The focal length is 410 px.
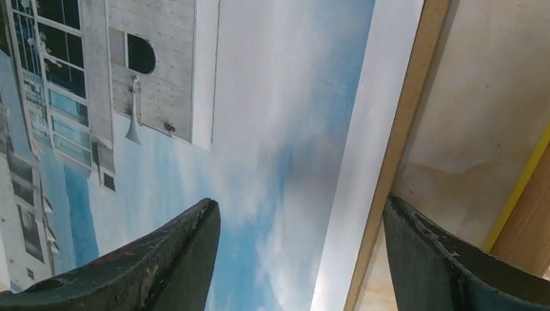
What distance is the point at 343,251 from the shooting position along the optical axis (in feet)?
0.54

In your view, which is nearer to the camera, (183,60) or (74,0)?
(183,60)

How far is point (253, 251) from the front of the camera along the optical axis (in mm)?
193

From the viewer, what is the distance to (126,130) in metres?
0.21

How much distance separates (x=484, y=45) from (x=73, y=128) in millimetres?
217

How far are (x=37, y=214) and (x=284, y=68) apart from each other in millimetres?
246

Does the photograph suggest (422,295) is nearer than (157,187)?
Yes

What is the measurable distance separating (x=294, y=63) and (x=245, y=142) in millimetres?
42

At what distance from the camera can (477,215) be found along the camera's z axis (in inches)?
5.05

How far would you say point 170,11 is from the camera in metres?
0.17

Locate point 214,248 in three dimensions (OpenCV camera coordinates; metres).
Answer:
(-0.020, 0.031, 0.142)

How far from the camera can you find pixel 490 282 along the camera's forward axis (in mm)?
73

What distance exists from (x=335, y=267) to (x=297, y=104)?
0.07 metres

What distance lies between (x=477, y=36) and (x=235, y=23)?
0.279ft

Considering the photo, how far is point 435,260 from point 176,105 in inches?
5.26

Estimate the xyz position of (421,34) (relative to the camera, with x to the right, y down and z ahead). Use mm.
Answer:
(44, -36, 118)

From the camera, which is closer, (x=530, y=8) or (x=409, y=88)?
(x=530, y=8)

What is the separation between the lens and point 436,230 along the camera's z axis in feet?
0.35

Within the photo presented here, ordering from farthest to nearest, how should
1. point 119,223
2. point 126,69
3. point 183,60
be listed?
point 119,223 → point 126,69 → point 183,60

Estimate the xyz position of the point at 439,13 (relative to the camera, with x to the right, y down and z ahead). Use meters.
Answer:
(0.047, -0.041, 0.114)

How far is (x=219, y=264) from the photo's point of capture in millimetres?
210

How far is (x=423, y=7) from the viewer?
0.12 meters

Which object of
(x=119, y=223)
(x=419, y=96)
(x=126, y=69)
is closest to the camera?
(x=419, y=96)
